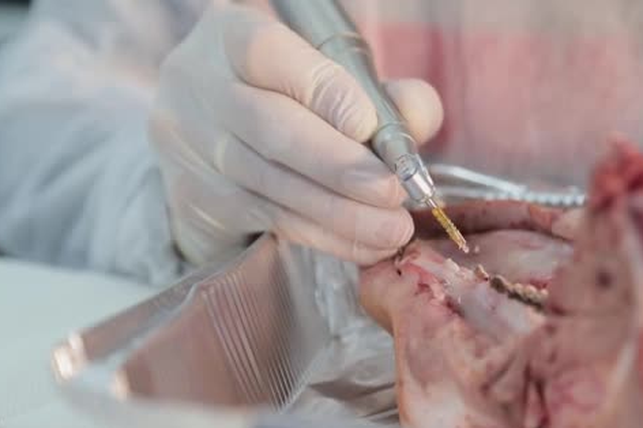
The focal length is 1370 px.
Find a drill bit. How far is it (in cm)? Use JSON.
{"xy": [448, 225], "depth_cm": 47.5}
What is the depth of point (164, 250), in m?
0.587
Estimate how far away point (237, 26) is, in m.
0.498
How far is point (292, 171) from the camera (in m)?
0.502
